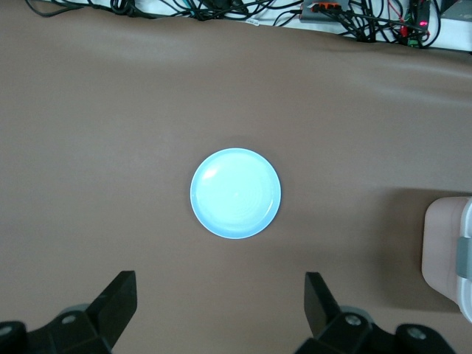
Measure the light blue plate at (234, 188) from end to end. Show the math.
Real size ≈ 18.6 cm
Edges: (235, 148), (235, 238)
Size in pixels = 238 − 148 = 90 px
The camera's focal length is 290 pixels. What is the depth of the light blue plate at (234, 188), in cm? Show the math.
Depth = focal length × real size ÷ size in pixels = 290 × 18.6 ÷ 90 = 59.9 cm
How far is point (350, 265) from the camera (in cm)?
60.4
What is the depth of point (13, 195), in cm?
59.8
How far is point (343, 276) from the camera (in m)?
0.603
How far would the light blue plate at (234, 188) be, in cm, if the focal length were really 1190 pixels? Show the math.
Depth = focal length × real size ÷ size in pixels = 1190 × 18.6 ÷ 90 = 245.9 cm
